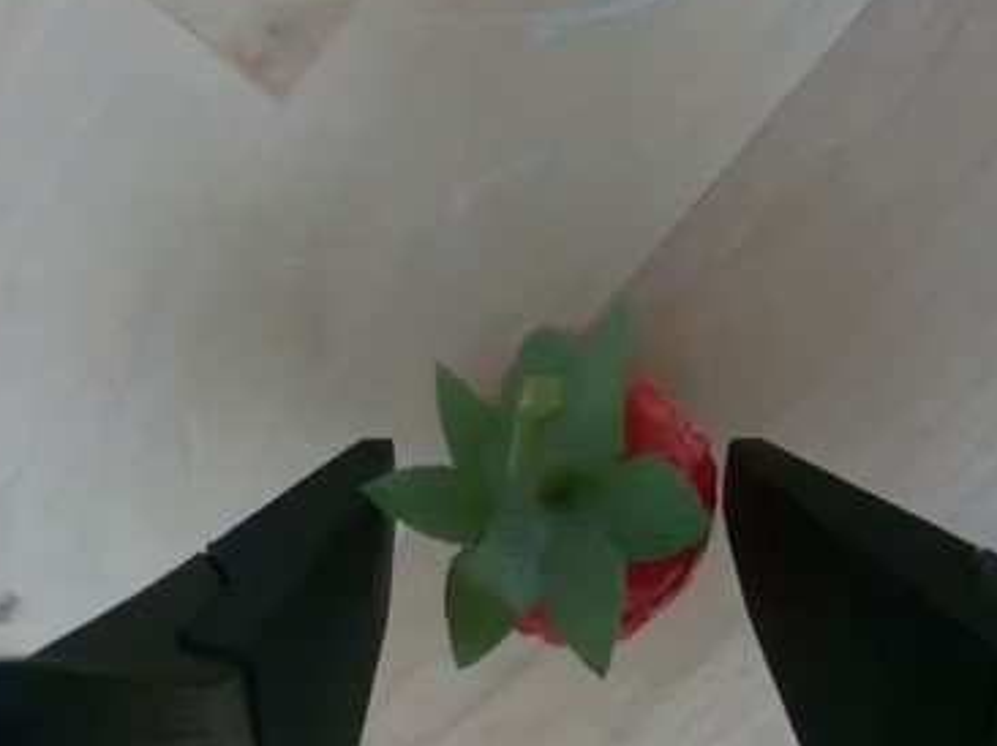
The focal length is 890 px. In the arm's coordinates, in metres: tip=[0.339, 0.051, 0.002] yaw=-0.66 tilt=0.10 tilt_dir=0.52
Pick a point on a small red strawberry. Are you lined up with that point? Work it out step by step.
Small red strawberry: at (567, 524)
Where the gripper would land: (568, 487)
Error right in the image: about -0.003 m
Error up in the image: about 0.004 m
Image right, in the arm's axes = (cos(yaw), sin(yaw)) = (cos(-0.66), sin(-0.66)) = (0.790, -0.613)
Image up, in the arm's axes = (-sin(yaw), cos(yaw)) = (0.613, 0.790)
Move = error right * image right + error up * image up = -0.003 * (0.790, -0.613) + 0.004 * (0.613, 0.790) = (0.000, 0.005) m
Target = tip + move = (0.339, 0.051) + (0.000, 0.005) = (0.339, 0.056) m
Distance to move = sqrt(0.000^2 + 0.005^2) = 0.005 m
Lined up (within 0.02 m)? 0.005 < 0.02, so yes
